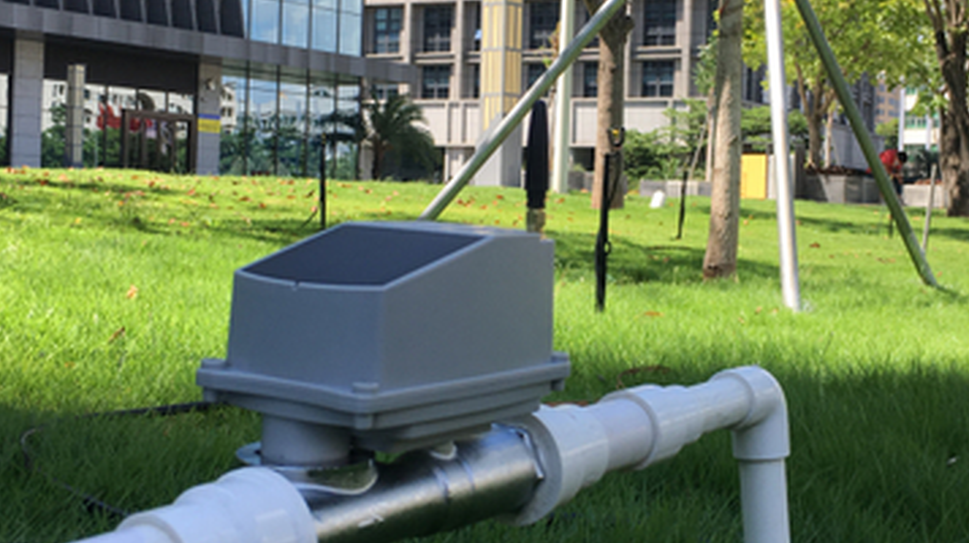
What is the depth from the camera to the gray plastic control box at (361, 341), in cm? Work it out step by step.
Edges: (197, 370), (553, 320)
Physical span parallel to the image plane ≈ 33.1 cm
Apparent span = sqrt((553 - 197)^2 + (370 - 320)^2) = 359 px
Focal length ≈ 1160 px
Depth = focal length * physical span / apparent span = 1160 * 33.1 / 359 = 107.0 cm
